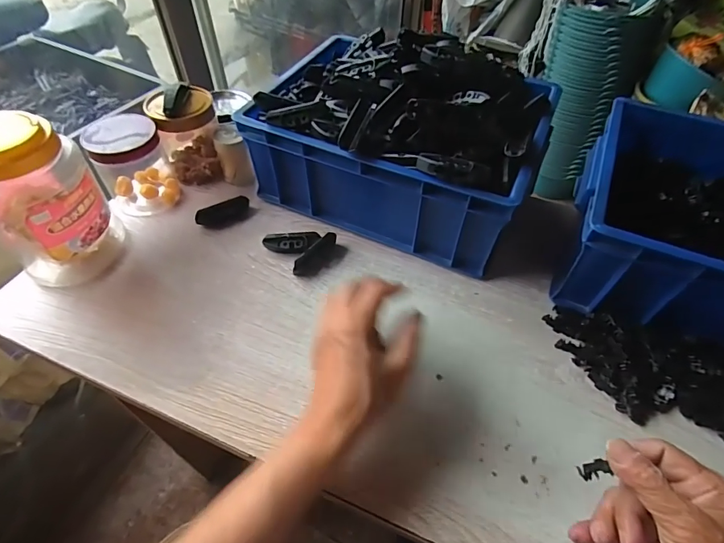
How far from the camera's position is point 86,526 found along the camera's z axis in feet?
3.042

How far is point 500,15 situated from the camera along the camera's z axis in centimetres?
148.2

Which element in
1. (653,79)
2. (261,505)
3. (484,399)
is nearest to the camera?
(261,505)

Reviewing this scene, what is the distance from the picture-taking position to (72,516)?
0.924 metres

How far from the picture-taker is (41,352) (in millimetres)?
420

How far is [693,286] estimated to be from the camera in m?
0.371

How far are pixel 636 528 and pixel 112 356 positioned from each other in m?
0.478

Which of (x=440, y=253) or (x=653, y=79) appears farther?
(x=653, y=79)

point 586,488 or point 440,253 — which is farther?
point 440,253

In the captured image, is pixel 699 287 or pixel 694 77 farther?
pixel 694 77

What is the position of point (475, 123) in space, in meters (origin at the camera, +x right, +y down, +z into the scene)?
(0.123, -0.160, 0.443)

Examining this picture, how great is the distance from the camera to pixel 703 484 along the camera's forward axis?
28.4 centimetres

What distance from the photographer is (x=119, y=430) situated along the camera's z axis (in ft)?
3.339

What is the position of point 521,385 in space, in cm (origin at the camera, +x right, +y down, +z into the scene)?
(15.9, 11.4, 41.0)

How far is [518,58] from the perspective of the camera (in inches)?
56.22

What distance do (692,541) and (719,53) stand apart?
1.361 m

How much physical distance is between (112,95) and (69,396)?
0.836 metres

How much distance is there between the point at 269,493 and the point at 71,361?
272 millimetres

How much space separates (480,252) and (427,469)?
0.236 meters

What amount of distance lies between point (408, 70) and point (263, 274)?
28.8 centimetres

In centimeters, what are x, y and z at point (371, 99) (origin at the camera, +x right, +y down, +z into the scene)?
(1.0, -18.8, 44.8)

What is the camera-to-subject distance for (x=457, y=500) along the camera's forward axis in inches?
13.69

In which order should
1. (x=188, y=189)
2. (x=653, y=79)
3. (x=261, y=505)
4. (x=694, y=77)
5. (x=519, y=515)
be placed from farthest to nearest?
(x=653, y=79)
(x=694, y=77)
(x=188, y=189)
(x=519, y=515)
(x=261, y=505)
